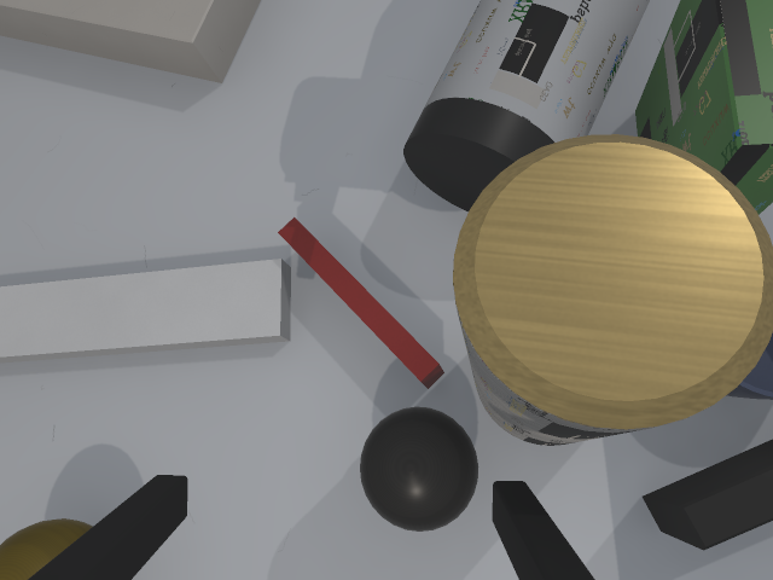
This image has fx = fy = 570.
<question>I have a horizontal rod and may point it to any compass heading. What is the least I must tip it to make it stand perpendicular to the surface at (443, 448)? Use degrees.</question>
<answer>54°.</answer>
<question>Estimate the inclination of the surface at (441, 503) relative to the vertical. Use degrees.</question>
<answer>47°.</answer>
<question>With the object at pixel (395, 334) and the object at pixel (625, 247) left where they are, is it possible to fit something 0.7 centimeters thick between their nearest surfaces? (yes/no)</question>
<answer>Yes.</answer>
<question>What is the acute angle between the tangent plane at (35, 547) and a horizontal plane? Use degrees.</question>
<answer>48°.</answer>
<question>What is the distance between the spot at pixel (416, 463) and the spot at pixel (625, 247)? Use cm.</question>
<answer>11.0 centimeters.</answer>
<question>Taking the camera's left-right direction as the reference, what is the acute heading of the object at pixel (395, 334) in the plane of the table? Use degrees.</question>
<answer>47°.</answer>
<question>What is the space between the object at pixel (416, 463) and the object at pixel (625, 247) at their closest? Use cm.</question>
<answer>1.1 centimeters.</answer>
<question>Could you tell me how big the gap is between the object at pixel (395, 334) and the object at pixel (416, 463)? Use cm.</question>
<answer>0.9 centimeters.</answer>
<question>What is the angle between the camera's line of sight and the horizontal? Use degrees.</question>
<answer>71°.</answer>
